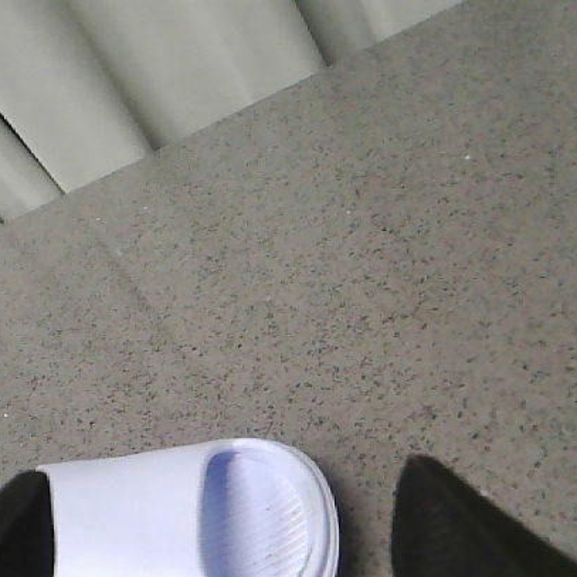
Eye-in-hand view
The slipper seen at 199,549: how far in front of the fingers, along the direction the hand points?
approx. 113 millimetres
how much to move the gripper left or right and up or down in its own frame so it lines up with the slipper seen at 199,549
left 9 millimetres / down 97 millimetres
